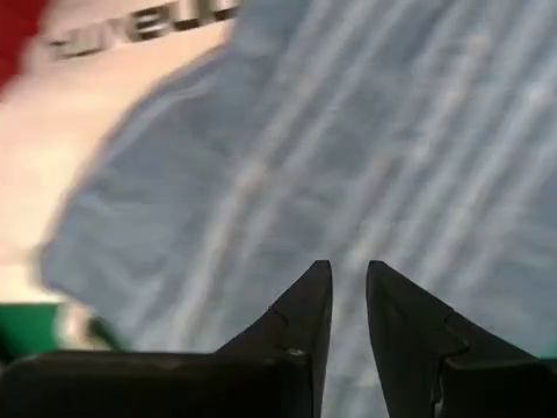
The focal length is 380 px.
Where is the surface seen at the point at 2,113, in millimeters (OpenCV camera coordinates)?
(-203, -71, 289)

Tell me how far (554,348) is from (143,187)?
9.73 inches

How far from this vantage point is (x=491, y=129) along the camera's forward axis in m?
0.18

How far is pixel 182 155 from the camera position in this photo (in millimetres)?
241

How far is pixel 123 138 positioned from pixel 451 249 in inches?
8.37

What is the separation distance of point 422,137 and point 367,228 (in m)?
0.06

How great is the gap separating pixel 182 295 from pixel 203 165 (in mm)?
81

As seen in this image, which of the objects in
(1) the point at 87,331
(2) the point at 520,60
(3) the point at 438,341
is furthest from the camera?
(1) the point at 87,331

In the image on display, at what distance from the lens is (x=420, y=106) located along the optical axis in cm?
19.5

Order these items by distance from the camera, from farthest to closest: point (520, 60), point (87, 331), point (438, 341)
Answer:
point (87, 331) → point (520, 60) → point (438, 341)

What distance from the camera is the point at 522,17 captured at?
181 mm

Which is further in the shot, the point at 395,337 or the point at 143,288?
the point at 143,288

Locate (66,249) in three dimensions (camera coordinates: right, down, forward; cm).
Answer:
(-14.3, 2.7, 26.2)

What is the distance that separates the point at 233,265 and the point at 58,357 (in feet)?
0.63

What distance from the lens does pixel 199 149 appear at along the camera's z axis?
0.24 meters

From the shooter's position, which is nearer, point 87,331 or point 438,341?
point 438,341

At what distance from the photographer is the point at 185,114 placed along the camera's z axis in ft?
0.79

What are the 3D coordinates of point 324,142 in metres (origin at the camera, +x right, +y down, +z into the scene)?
(0.026, -0.038, 0.213)

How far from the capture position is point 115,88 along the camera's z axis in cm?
25.8

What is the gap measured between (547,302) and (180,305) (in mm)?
200

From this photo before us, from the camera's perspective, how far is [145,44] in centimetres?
25.2

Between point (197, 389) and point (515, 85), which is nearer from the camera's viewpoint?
point (197, 389)

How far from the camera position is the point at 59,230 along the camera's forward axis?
0.27 m
